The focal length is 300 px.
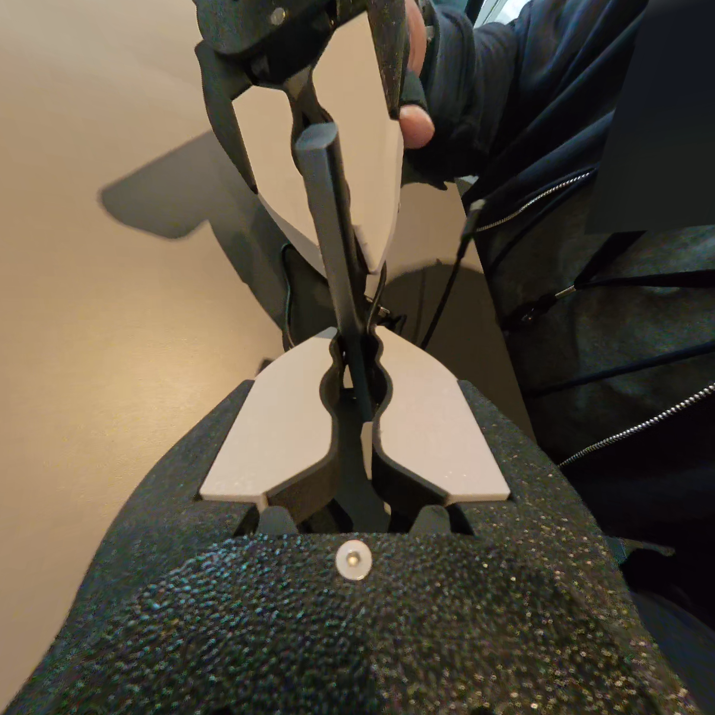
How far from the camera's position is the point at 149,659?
0.129 ft

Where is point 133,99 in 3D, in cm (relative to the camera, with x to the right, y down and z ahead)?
(-14.2, -16.4, 19.1)

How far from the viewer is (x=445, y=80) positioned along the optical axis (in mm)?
243

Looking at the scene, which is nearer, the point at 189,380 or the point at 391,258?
the point at 189,380

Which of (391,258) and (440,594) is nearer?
(440,594)

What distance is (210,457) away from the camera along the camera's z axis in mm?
70

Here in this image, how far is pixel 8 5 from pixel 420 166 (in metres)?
0.304

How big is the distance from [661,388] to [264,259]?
262 mm

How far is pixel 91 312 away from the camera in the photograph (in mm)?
140

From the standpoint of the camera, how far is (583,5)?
233mm

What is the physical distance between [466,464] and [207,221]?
19.7cm

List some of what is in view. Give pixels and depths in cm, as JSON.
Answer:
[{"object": "plug", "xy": [470, 218], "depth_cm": 32.4}, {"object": "dark jacket", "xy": [580, 309], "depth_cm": 23.2}, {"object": "slim grey USB hub", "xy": [327, 216], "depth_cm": 8.1}, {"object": "beige table", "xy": [97, 309], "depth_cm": 14.1}]

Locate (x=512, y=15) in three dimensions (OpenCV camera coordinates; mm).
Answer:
(1669, -3676, 3227)

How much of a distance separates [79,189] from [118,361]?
9.8cm

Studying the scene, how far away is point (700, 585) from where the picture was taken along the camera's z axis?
0.184m

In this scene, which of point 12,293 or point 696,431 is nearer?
point 12,293

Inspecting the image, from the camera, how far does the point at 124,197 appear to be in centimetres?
16.6

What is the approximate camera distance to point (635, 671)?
4.1cm
